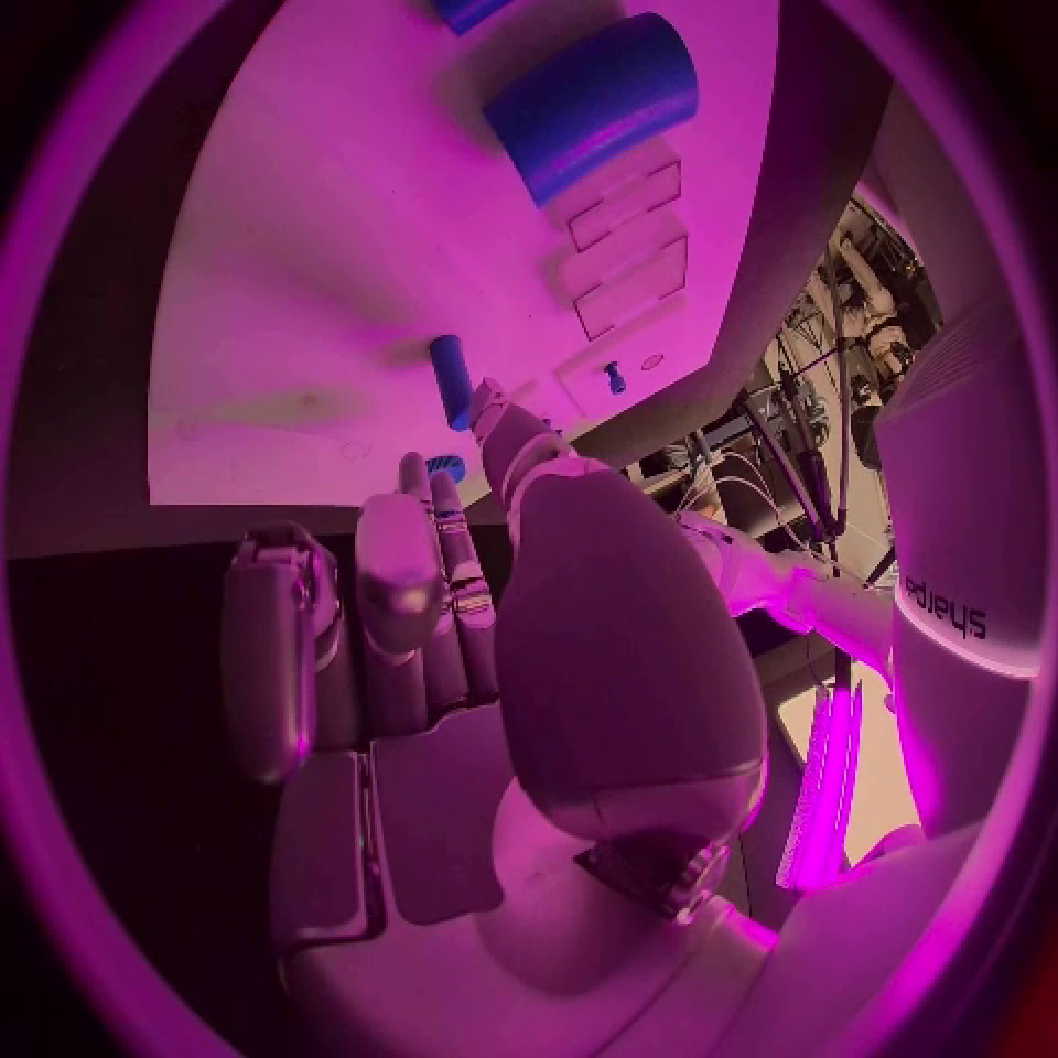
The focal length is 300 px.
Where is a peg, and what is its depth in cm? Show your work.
Location: (450, 382)
Endpoints: (441, 336), (466, 429)
Apparent span = √((466 - 441)² + (429 - 336)²) = 96 px
Real span ≈ 4.4 cm
Distance = focal length · real span / apparent span = 300 · 4.4 / 96 = 13.8 cm
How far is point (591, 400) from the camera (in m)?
0.277
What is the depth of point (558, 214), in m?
0.103
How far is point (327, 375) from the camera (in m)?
0.124
